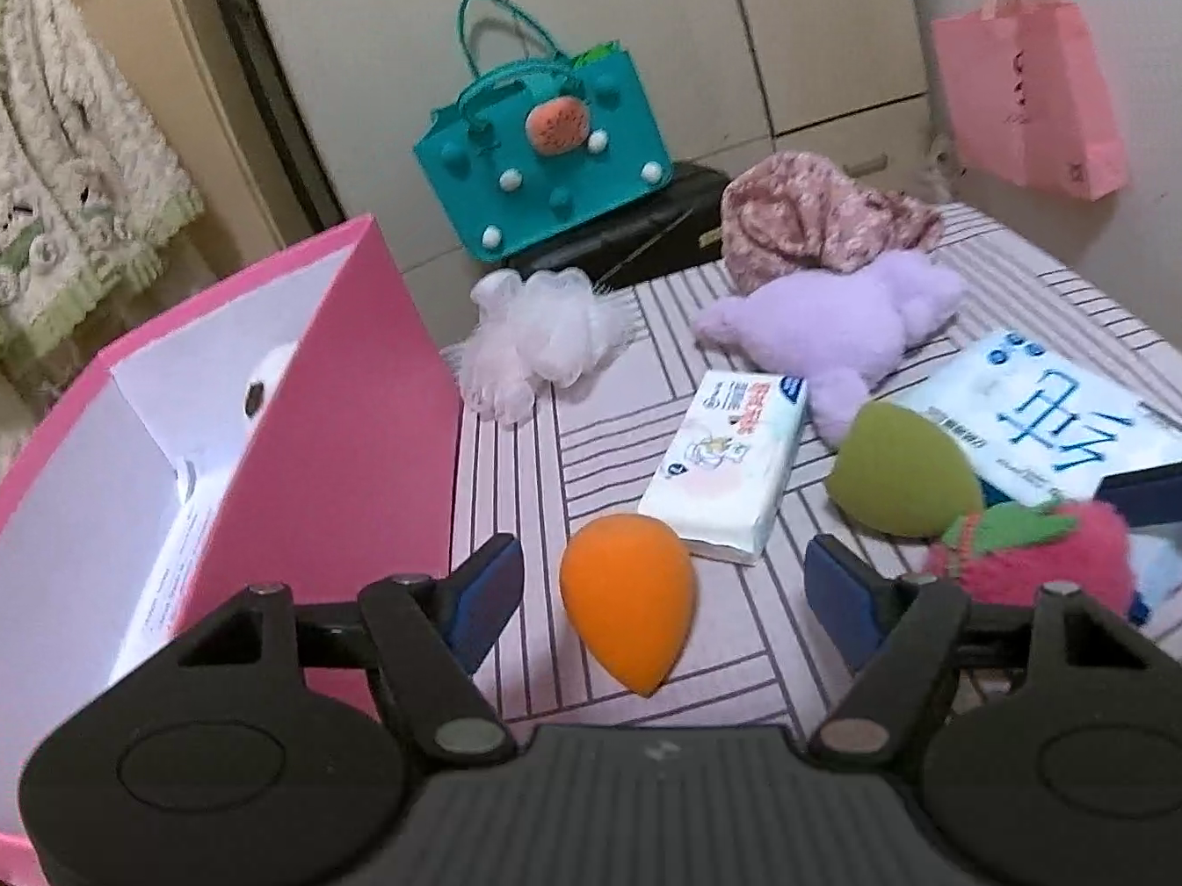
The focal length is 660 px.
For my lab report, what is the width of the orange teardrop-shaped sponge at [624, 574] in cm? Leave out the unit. 4.5
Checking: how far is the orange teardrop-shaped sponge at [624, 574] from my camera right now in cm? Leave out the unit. 17.4
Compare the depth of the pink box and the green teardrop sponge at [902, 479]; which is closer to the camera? green teardrop sponge
